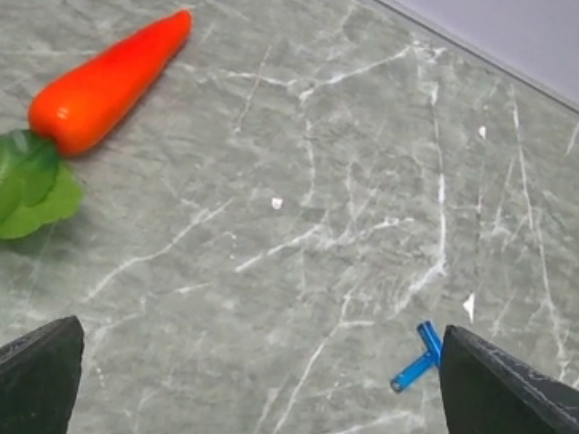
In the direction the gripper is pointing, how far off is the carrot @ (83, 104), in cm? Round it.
Around 25cm.
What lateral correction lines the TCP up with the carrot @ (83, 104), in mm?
Left 125mm.
